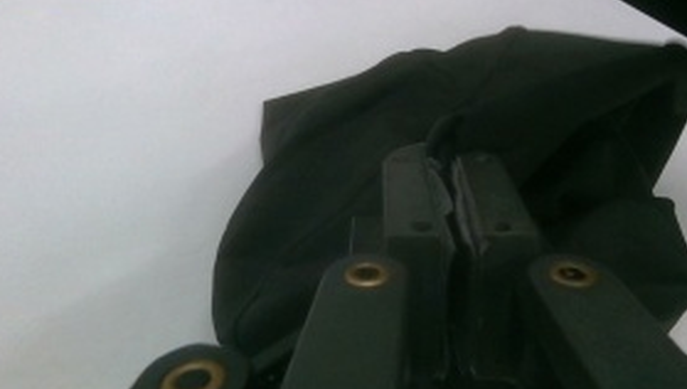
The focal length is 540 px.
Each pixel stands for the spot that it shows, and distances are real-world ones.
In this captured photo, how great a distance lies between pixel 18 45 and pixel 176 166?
12.2 centimetres

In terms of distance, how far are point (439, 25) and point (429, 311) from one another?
1.135ft

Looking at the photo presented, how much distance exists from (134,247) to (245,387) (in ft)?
0.592

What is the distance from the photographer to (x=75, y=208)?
23.3cm

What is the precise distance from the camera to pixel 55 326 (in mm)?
199

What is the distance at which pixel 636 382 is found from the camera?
0.174 ft

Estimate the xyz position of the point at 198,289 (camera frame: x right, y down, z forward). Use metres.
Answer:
(-0.056, 0.037, 0.217)

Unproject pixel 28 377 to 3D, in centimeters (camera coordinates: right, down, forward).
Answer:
(-10.2, 6.0, 18.7)

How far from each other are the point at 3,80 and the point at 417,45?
24.4cm

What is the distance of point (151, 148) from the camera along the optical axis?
0.262 meters

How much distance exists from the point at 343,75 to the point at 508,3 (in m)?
0.200

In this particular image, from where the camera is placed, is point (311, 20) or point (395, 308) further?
point (311, 20)

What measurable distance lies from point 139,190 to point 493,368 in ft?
0.652

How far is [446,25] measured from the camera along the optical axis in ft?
1.293

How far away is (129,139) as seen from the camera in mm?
264

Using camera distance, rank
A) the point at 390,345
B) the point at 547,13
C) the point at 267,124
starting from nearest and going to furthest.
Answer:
1. the point at 390,345
2. the point at 267,124
3. the point at 547,13

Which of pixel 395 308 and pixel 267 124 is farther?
pixel 267 124

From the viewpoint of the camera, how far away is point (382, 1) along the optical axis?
40.1 cm

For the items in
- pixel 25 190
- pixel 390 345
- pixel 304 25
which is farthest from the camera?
pixel 304 25

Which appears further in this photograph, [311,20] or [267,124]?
[311,20]

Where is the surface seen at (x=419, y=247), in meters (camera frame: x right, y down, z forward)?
(0.012, 0.008, 0.082)

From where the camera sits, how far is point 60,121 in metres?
0.264

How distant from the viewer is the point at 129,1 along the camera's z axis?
0.341 m
